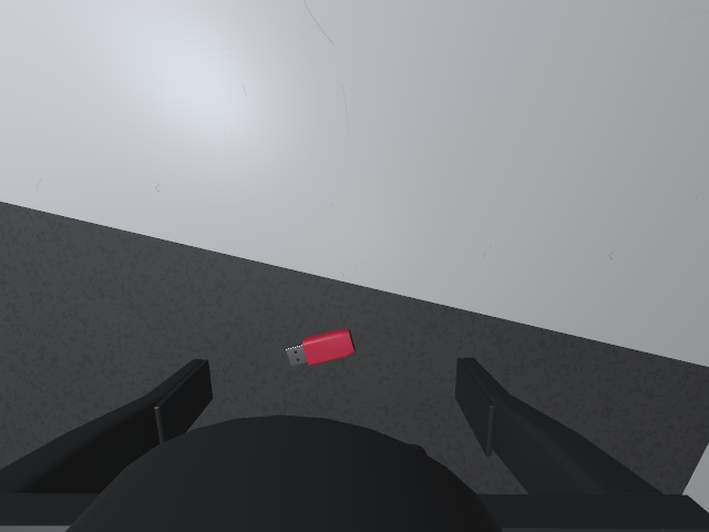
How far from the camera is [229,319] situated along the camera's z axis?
0.179 meters

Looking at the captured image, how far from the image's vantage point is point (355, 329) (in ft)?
0.583

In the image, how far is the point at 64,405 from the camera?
0.193m

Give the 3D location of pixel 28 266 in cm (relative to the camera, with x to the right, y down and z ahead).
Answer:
(-20.9, 0.0, 17.7)

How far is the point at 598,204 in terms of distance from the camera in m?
0.162

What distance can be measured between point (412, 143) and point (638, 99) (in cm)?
12.6

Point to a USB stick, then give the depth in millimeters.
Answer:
(321,348), 170 millimeters

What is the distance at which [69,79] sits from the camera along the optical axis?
0.521 feet

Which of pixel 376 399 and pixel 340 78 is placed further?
pixel 376 399

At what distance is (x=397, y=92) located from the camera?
0.155 meters

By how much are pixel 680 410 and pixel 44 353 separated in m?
0.425

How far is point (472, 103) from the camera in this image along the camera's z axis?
0.155 meters

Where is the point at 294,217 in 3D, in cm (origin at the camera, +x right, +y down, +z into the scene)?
(-3.7, -2.9, 16.8)

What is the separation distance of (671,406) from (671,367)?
2.8 centimetres

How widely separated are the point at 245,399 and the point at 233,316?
5.9cm

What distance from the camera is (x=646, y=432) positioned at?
0.604 ft

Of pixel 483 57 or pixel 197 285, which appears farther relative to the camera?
pixel 197 285
